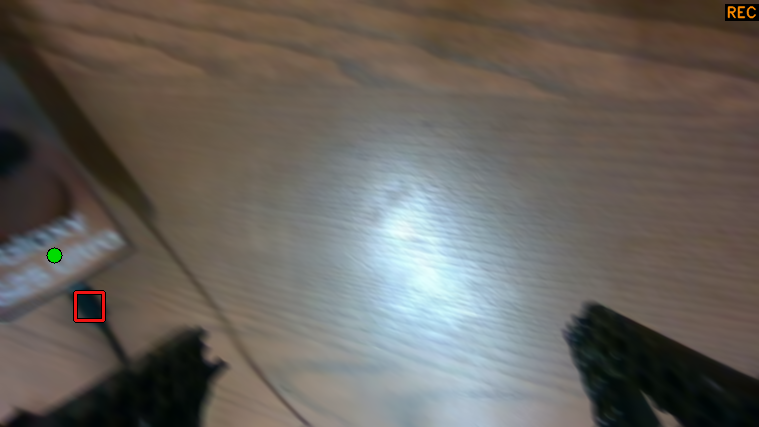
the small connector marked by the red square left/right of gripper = Left.
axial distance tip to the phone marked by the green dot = 115 mm.
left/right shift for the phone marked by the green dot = Left 185 mm.
